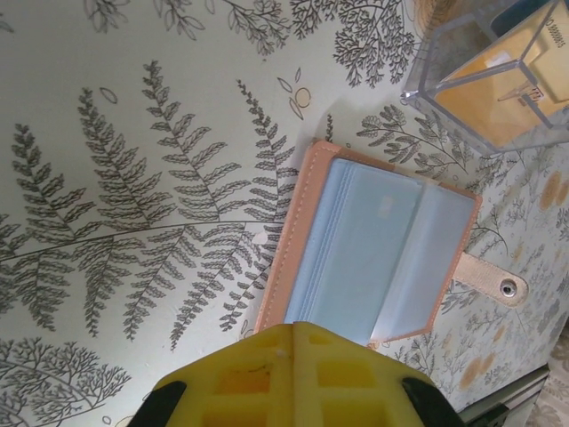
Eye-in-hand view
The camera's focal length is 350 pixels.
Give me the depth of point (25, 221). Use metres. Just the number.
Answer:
0.094
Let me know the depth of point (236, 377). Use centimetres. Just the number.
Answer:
7.3
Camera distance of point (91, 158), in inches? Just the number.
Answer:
3.9
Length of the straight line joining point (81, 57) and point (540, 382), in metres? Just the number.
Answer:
0.807
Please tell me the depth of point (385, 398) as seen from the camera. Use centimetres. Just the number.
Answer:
5.8
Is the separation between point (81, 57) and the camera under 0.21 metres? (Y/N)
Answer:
Y
